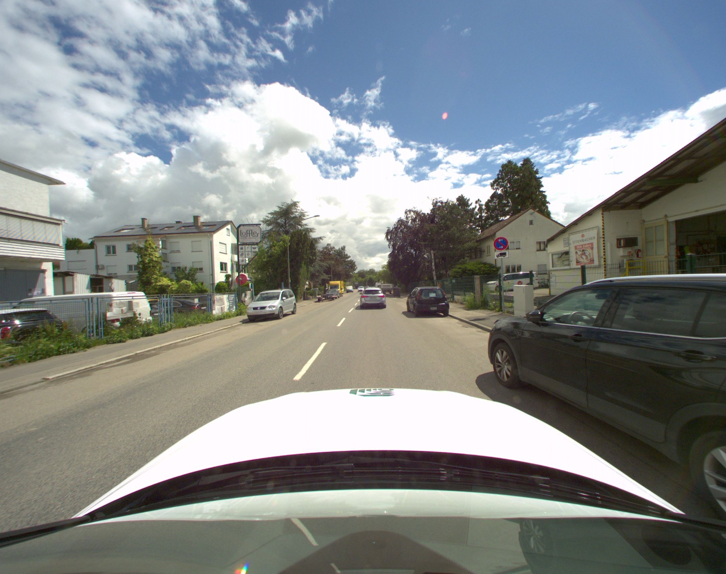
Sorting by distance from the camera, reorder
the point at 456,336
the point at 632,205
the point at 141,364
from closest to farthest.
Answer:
the point at 141,364 → the point at 456,336 → the point at 632,205

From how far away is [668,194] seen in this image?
13705mm

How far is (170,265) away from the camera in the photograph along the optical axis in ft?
121

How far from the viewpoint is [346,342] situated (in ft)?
24.0

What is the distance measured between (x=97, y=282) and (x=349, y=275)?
49091 mm

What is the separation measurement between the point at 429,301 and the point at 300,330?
6.39 meters

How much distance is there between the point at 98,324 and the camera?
903 centimetres

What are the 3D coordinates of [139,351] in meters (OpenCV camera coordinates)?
(-6.56, 1.86, 7.81)

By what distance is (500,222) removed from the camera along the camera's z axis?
40.1m

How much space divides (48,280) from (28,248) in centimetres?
297

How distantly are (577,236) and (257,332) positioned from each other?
62.7 ft

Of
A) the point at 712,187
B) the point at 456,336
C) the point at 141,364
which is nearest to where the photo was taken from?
the point at 141,364

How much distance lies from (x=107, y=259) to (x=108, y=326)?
3833 cm

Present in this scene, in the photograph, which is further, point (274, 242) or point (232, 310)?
point (274, 242)

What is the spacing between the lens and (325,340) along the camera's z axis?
7.61 m

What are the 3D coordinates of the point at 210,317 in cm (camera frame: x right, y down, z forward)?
(-844, 168, 1456)

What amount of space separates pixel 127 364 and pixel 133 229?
45452 millimetres

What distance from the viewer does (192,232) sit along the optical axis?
36.8 metres

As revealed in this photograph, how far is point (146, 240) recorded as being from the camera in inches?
1377

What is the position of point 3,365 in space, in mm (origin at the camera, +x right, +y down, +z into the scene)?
(-8704, 1874, 6481)

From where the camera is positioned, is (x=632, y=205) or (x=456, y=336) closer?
(x=456, y=336)

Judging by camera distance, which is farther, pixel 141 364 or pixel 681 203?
pixel 681 203

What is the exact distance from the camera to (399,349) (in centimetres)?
644
